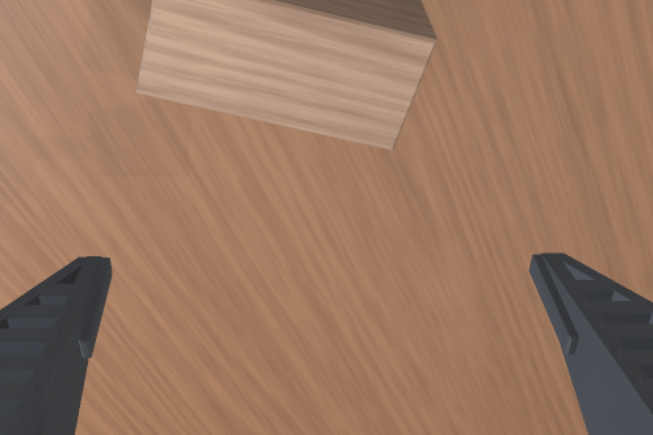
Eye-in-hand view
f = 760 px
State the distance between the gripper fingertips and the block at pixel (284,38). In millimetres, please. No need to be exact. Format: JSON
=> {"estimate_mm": 111}
